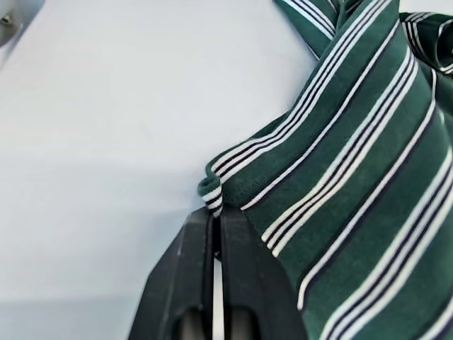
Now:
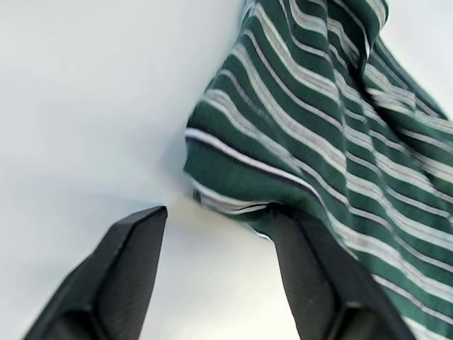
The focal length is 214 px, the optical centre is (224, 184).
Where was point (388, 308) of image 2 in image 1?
on the gripper
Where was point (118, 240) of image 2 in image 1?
on the gripper
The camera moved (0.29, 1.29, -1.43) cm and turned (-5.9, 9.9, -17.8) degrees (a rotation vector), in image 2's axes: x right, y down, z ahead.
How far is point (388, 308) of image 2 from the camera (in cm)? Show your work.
Same point in image 1: it moves with the camera, so can't triangulate
Estimated depth ~ 4.9 cm
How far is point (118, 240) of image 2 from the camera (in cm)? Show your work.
Same point in image 1: it moves with the camera, so can't triangulate
Estimated depth ~ 6.5 cm
